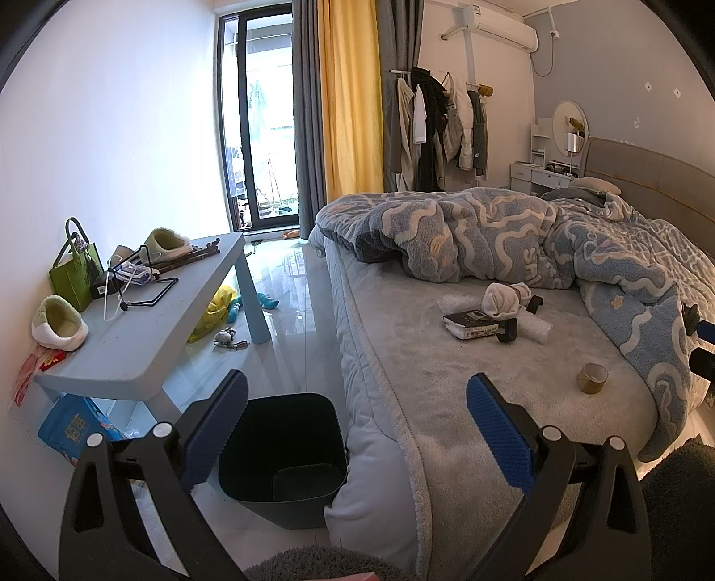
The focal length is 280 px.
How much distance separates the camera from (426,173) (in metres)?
1.85

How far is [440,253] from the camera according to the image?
489mm

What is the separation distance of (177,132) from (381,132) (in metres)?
1.44

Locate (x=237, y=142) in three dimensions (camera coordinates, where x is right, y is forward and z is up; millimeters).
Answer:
(-1031, 1982, 1352)

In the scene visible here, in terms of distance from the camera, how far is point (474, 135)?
1.74 metres

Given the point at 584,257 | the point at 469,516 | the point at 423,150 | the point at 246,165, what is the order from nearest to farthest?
1. the point at 469,516
2. the point at 584,257
3. the point at 423,150
4. the point at 246,165

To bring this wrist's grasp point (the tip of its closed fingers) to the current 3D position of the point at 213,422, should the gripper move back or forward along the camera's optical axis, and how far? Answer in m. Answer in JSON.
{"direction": "back", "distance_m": 0.055}

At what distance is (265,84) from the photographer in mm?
1767

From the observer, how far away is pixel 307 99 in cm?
160.0

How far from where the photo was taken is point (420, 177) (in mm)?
1854

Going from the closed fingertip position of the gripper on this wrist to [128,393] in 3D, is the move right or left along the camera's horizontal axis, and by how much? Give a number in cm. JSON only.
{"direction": "left", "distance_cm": 35.1}

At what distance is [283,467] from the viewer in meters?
0.59

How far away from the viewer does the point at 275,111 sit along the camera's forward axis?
1919 millimetres

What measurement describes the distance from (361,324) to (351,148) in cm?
177.8

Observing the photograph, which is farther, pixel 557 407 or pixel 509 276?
pixel 509 276

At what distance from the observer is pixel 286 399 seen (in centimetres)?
49.5

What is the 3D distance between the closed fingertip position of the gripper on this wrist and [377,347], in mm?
257

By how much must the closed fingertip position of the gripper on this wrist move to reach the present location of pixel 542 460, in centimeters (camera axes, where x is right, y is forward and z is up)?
(5.5, -7.6, -1.3)

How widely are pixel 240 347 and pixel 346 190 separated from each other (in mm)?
1438

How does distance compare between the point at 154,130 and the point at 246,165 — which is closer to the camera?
the point at 154,130

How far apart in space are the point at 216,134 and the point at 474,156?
214.9 cm

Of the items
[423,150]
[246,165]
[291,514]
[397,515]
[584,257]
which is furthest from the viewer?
[246,165]

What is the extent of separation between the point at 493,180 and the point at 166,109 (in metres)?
2.66

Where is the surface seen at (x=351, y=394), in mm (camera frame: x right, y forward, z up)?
(-7, 428, -159)

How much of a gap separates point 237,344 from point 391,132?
165.6 centimetres

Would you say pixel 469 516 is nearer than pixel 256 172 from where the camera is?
Yes

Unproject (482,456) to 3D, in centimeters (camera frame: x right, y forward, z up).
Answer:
(12.3, 21.1, -15.5)
